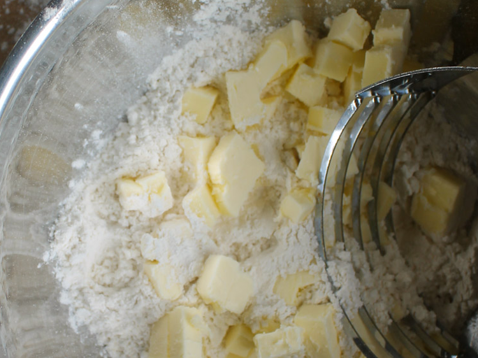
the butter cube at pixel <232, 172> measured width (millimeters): 18
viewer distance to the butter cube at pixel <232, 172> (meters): 0.30
